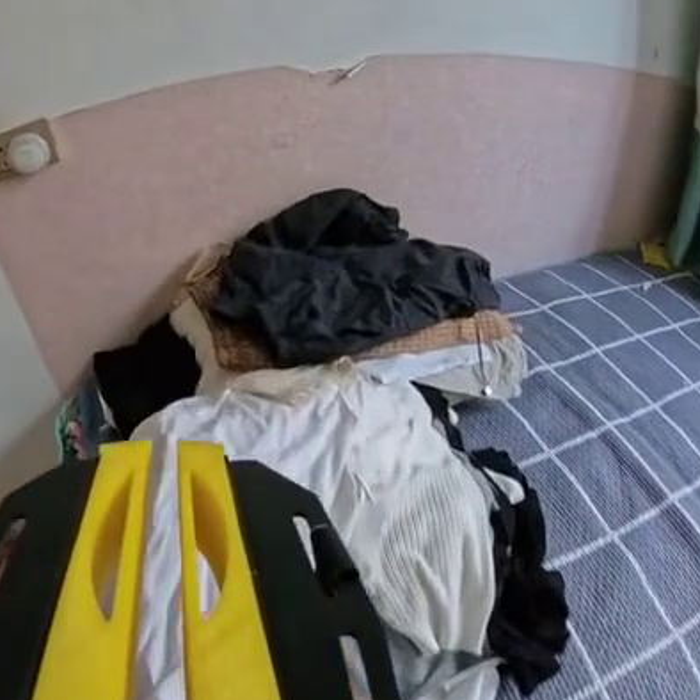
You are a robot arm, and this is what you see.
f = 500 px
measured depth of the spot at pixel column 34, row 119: 703mm.
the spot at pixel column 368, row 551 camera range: 536mm.
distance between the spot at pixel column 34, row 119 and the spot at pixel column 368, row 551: 856mm.
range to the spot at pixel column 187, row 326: 892mm.
